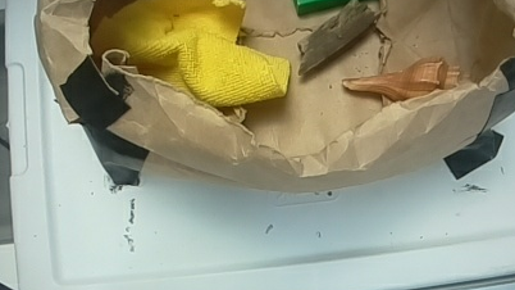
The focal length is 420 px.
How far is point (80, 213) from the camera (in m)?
0.291
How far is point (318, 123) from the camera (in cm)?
29.2
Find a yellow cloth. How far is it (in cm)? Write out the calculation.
Location: (177, 34)
Opposite edges: (125, 6), (287, 80)
Size in the image = sqrt((287 - 125)^2 + (80 - 6)^2) = 178 px
Actual size: about 11.6 cm
Depth = focal length * actual size / size in the image = 420 * 11.6 / 178 = 27.4 cm
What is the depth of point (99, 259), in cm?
28.8
